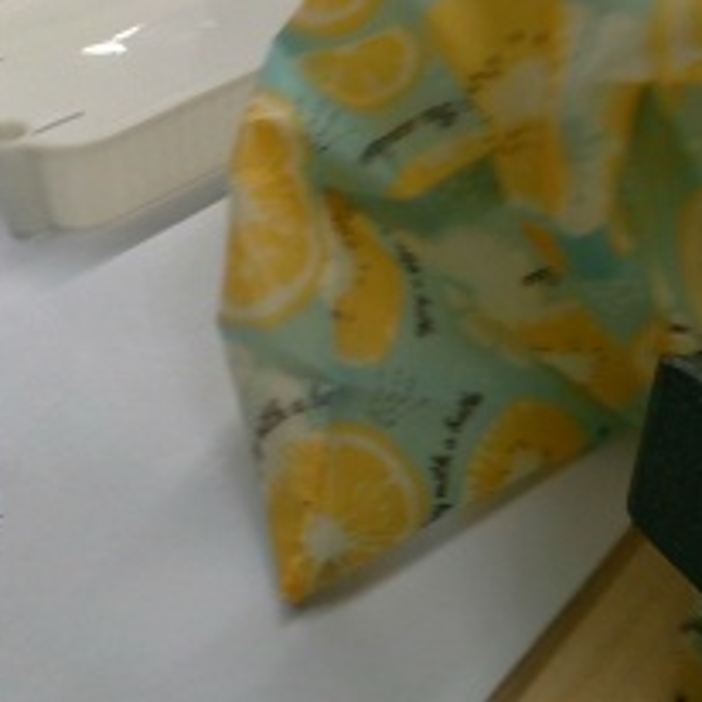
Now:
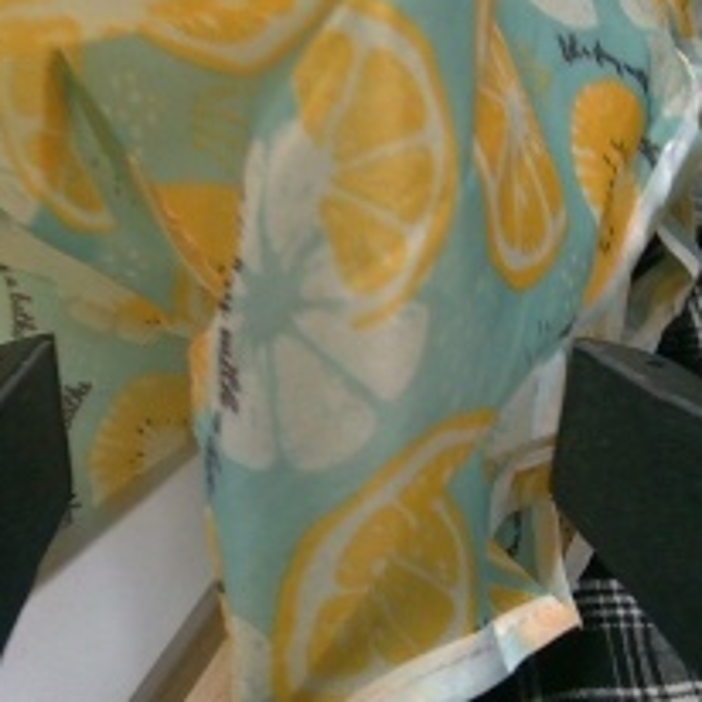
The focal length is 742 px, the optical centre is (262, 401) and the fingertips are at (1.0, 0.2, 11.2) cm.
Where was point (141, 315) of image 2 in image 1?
[537, 340]
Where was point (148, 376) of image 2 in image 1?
[526, 399]
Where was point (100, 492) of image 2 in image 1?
[465, 499]
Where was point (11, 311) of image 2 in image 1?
[416, 311]
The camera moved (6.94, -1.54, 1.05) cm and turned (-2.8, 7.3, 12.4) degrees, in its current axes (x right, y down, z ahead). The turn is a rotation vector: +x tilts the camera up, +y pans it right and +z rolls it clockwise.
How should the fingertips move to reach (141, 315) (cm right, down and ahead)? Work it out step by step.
In image 1: (537, 340)
Lens distortion: small
Without the rotation = (537, 340) rotated by (2.8, -7.3, -12.4) degrees = (413, 260)
Parallax in x = 413 - 141 = 272 px
Pixels from centre = 413 - 262 = 151 px
Depth = (focal length · move right - pixels from centre · move ahead) / parallax = (742 · 6.94 - 151 · 1.05) / 272 = (5149.48 - 158.55) / 272 = 4990.93 / 272 = 18.3 cm
Right of the camera = (x - centre x) · depth / focal length = (141 - 262) · 18.3 / 742 = -3.0 cm
Down from the camera = (y - centre y) · depth / focal length = (315 - 401) · 18.3 / 742 = -2.1 cm
From the fingertips = (right, down, depth) - fingertips = (-3.0, -2.1, 18.3) - (1.0, 0.2, 11.2) = (-4.0, -2.3, 7.1) cm
If I closed now, would that point be between the fingertips? no
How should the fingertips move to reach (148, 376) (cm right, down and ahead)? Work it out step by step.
In image 1: (526, 399)
Lens distortion: small
Without the rotation = (526, 399) rotated by (2.8, -7.3, -12.4) degrees = (415, 319)
Parallax in x = 415 - 148 = 267 px
Pixels from centre = 415 - 262 = 153 px
Depth = (focal length · move right - pixels from centre · move ahead) / parallax = (742 · 6.94 - 153 · 1.05) / 267 = (5149.48 - 160.65) / 267 = 4988.83 / 267 = 18.7 cm
Right of the camera = (x - centre x) · depth / focal length = (148 - 262) · 18.7 / 742 = -2.9 cm
Down from the camera = (y - centre y) · depth / focal length = (376 - 401) · 18.7 / 742 = -0.6 cm
From the fingertips = (right, down, depth) - fingertips = (-2.9, -0.6, 18.7) - (1.0, 0.2, 11.2) = (-3.9, -0.8, 7.5) cm
If I closed now, would that point be between the fingertips? no
